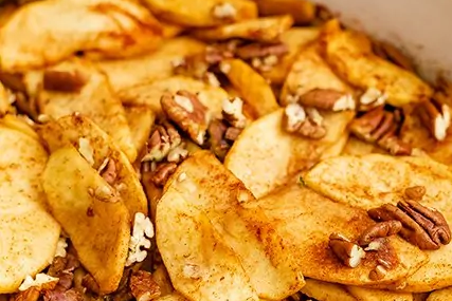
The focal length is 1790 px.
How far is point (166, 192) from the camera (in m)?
0.623
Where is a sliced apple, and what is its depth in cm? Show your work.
Pixel: (89, 214)
Endpoints: (58, 149), (119, 282)
Size in pixels = √((119 − 58)² + (282 − 149)²) = 146 px
Actual size ≈ 5.1 cm
Depth = focal length × actual size ÷ size in pixels = 1790 × 5.1 ÷ 146 = 62.5 cm
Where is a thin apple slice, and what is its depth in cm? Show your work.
Pixel: (239, 225)
Endpoints: (187, 158), (293, 293)
Size in pixels = √((293 − 187)² + (293 − 158)²) = 172 px
Actual size ≈ 5.9 cm
Depth = focal length × actual size ÷ size in pixels = 1790 × 5.9 ÷ 172 = 61.4 cm
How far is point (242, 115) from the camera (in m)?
0.660
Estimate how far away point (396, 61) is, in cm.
68.1
